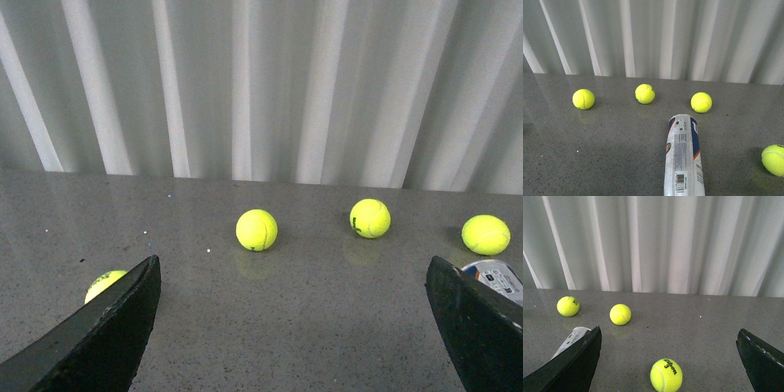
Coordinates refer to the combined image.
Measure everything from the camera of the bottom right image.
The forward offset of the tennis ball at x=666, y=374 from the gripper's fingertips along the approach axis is 12.1cm.
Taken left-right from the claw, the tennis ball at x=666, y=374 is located 1.7cm to the right.
